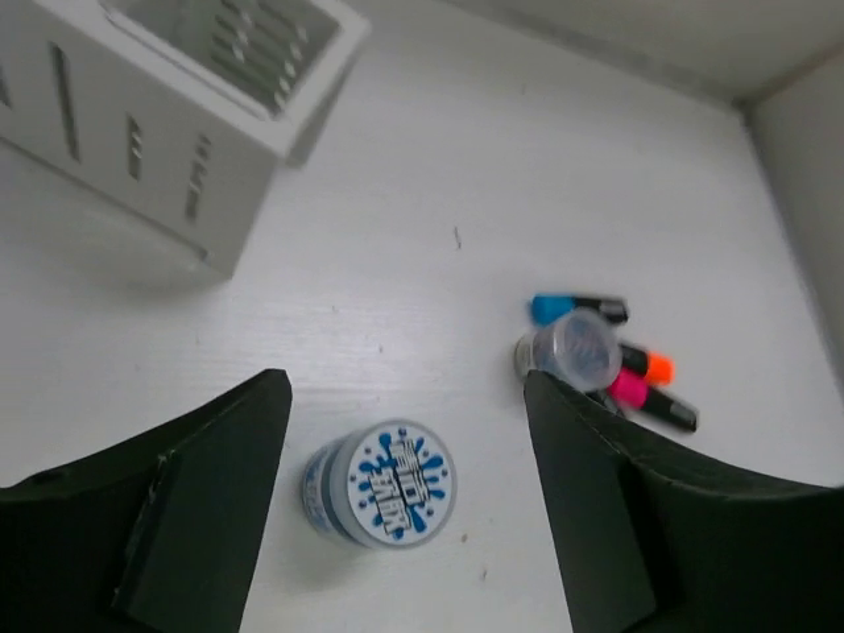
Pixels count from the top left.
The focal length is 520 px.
<question>Which would be the incorrect pick if the instruction was 'take the one on the right in this view', the blue splash label seen at (402, 488) or the blue marker seen at (546, 306)?</question>
<answer>the blue splash label</answer>
<question>For a vector drawn from the blue splash label seen at (402, 488) to the blue marker seen at (546, 306) in image coordinates, does its horizontal component point right or left?</question>
<answer>right</answer>
<question>Suppose the image is mirrored top-to-bottom; is the blue splash label seen at (402, 488) then positioned lower in it than the blue marker seen at (546, 306)?</question>
<answer>no</answer>
<question>With focus locked on the blue splash label seen at (402, 488), does the blue marker seen at (546, 306) sit behind the focus or in front of the focus?</question>
<answer>behind the focus</answer>
